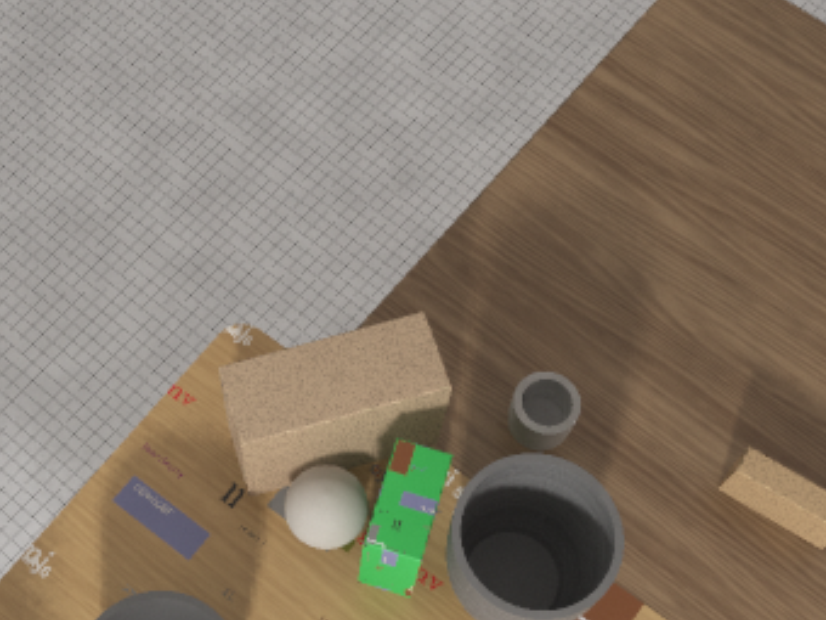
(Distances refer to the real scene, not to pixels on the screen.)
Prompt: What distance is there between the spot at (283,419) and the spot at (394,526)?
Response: about 2.7 inches

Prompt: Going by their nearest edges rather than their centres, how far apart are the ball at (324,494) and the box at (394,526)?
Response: about 0.2 inches

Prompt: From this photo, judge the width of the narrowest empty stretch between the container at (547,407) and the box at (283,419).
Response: about 1.5 inches

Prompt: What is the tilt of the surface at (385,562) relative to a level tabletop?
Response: about 89°

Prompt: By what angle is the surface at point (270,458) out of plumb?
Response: about 0°

